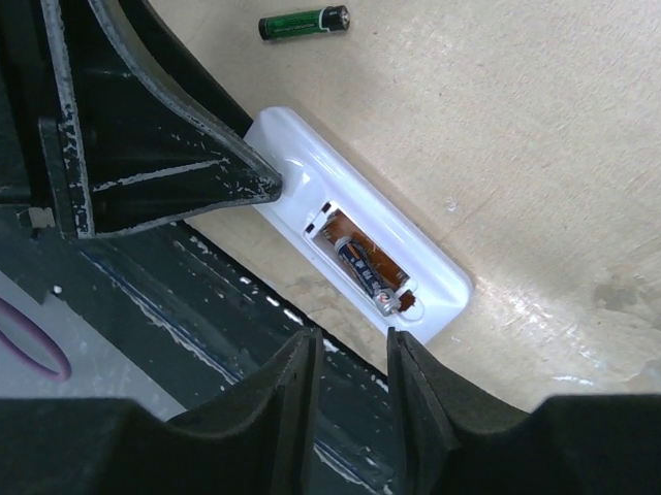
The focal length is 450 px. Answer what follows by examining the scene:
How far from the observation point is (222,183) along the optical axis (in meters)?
0.19

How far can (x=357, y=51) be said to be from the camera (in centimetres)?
20.3

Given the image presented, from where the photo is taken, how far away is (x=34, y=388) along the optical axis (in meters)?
0.37

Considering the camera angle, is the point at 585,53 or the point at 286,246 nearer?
the point at 585,53

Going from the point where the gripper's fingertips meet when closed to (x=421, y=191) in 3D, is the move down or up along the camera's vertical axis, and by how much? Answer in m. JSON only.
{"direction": "up", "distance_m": 0.054}

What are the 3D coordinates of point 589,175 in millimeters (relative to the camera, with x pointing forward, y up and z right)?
(176, 29, 105)

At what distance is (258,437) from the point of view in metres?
0.06

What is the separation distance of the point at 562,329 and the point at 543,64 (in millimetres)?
114

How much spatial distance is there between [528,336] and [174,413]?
9.26 inches

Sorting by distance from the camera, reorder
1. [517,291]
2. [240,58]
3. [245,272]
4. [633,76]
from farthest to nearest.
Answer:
1. [245,272]
2. [240,58]
3. [517,291]
4. [633,76]

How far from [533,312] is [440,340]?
0.153 ft

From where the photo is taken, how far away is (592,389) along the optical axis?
195 mm

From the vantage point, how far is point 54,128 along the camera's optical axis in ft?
0.44

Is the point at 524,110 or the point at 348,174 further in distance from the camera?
the point at 348,174

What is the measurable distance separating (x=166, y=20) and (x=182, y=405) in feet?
0.77

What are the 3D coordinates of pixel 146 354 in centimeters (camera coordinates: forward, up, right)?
(30.5, -7.1, -12.2)

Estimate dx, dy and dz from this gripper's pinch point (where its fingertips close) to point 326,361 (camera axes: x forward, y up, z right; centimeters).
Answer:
(10.3, -3.6, -0.9)

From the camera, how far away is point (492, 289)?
204 mm

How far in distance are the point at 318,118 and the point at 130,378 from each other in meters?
0.23

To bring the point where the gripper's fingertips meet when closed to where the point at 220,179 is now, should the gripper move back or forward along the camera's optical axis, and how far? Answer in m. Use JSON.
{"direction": "forward", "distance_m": 0.041}

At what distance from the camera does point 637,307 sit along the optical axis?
179mm

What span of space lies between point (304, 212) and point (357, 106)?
5.6 centimetres

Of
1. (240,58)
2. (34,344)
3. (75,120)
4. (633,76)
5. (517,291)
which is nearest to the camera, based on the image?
(75,120)

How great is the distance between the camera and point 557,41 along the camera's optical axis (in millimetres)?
170

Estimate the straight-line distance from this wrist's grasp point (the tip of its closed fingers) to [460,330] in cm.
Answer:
8.8

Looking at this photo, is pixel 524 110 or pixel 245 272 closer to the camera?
pixel 524 110

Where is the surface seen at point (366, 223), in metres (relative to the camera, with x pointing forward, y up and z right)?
(0.201, 0.011, 0.016)
